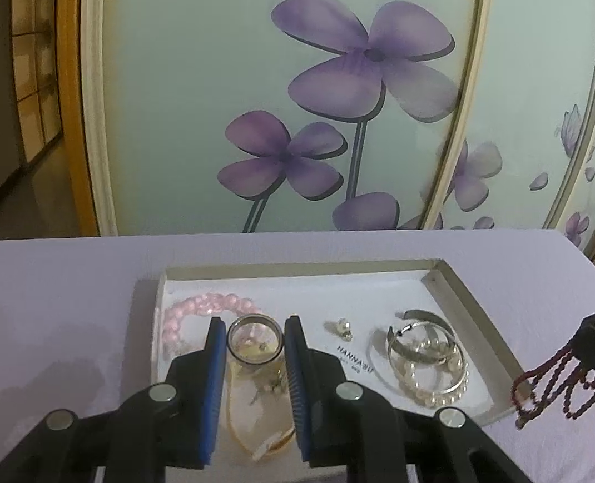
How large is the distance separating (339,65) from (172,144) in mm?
367

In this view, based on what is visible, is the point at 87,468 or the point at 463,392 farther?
the point at 463,392

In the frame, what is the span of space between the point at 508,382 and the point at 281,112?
1.944ft

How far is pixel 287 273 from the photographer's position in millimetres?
316

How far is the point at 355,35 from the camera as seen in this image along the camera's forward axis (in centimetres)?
58.3

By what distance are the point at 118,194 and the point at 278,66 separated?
0.42 meters

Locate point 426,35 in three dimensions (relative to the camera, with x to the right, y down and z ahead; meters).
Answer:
(0.296, -0.445, 0.611)

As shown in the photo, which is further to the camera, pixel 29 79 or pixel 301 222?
pixel 29 79

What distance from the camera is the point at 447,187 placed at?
861 millimetres

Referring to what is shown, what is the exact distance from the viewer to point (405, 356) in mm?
264

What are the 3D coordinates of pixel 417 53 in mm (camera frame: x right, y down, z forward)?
(273, -405, 634)

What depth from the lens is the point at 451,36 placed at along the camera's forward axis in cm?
62.3

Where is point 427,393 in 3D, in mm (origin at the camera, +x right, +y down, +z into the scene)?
(105, 117, 237)

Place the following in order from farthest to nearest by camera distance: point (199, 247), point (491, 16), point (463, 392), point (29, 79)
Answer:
point (29, 79), point (491, 16), point (199, 247), point (463, 392)

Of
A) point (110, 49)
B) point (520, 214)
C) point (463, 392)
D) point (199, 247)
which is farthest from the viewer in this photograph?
point (520, 214)

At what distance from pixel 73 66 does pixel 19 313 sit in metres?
0.46

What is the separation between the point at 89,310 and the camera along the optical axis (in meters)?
0.26

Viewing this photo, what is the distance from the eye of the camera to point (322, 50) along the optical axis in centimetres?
58.8

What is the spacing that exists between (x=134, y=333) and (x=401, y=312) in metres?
0.24

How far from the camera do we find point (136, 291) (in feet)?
0.94

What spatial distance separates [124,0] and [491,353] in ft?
2.37

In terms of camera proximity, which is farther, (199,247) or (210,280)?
(199,247)

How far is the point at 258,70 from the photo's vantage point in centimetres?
58.1
